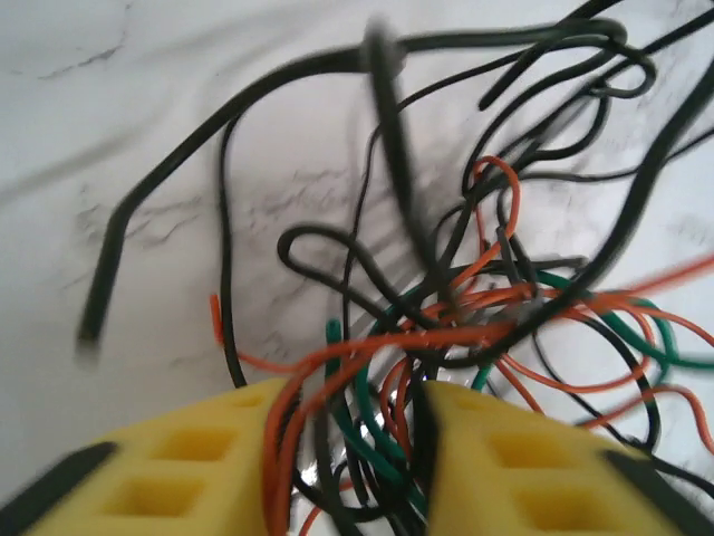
- What distance is the point at (335, 302) from the camera at? Measure in cm. Leave out the unit.
= 11.9
- What distance is the point at (464, 436) from the camera at? Measure in cm. Leave out the unit.
= 6.9
- Between the point at (488, 481) and the point at (174, 51), which is at greater depth?
= point at (174, 51)
- How far off is the point at (83, 296) from whoever took this picture? Measure in cm. Leave out the unit.
= 9.5
- Next, the distance between the point at (488, 481) and the point at (464, 436). Measure in cm. Leave out the unit.
= 1.1
- depth of the point at (411, 185)
Measure in cm. Leave out the unit.
= 13.0
